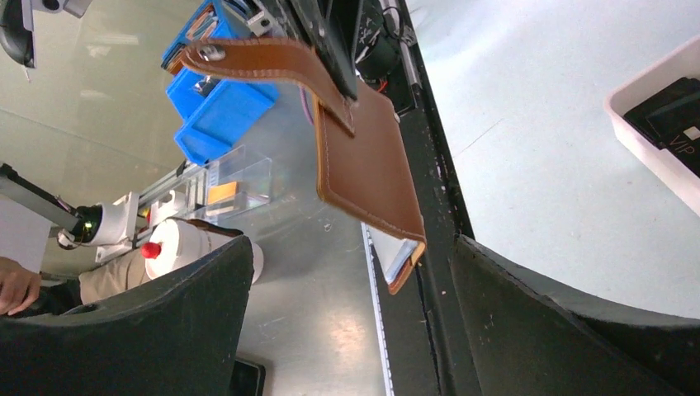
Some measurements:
how far is the white tray near (678, 65) in front of gripper along the direction its pointing
[inches] 8.1 inches
Work out how far left or right the white tray near (678, 65) is from the claw. [inches] 11.3 inches to the right
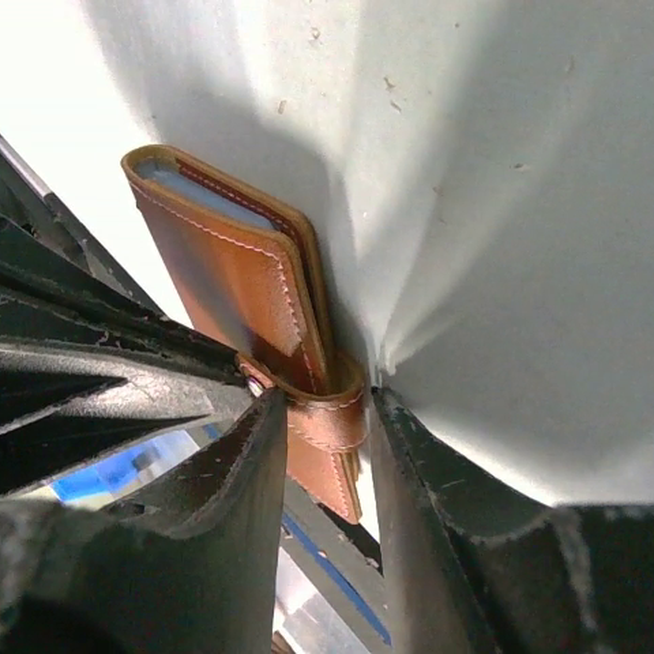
how far is the brown leather folding wallet near (235, 239) in front of gripper along the direction its pointing
[inches] 0.7 inches
Work out how far left or right the brown leather folding wallet near (235, 239) is from the claw. [inches] 0.8 inches to the left
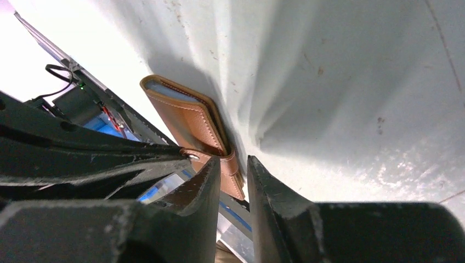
how far is the brown leather folding wallet near (186, 109) in front of gripper along the direction its pointing
[inches] 0.9 inches
Work out how far left or right the brown leather folding wallet near (186, 109) is from the claw. [inches] 1.1 inches to the left
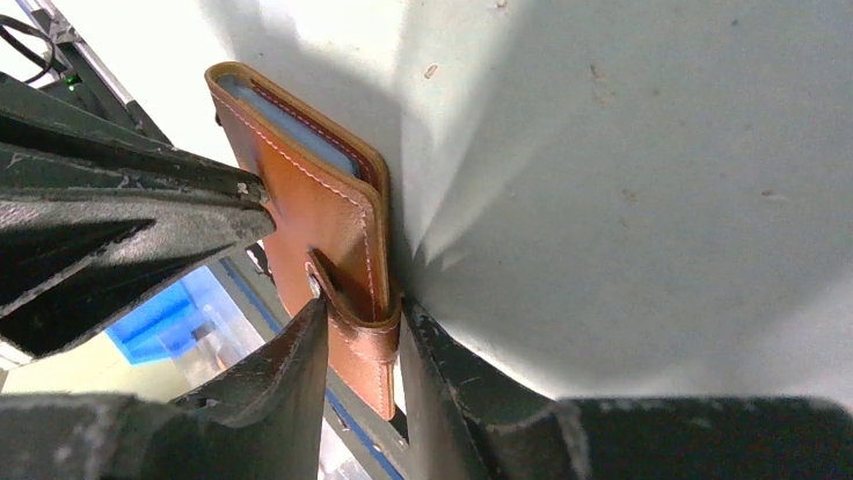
Work out how far left or right the brown leather folding wallet near (322, 171) is from the claw. [inches] 0.4 inches to the left
